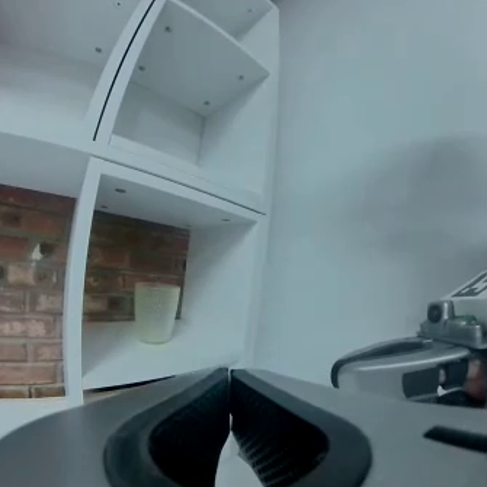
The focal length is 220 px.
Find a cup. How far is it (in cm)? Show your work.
Position in the image: (156, 311)
Edge pixels: (134, 313), (176, 313)
Apparent span = 176 - 134 = 42 px
Real span ≈ 6.9 cm
Distance from the camera = focal length * real span / apparent span = 220 * 6.9 / 42 = 36.1 cm
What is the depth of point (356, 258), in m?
0.440
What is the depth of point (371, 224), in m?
0.421
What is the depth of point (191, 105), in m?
0.508
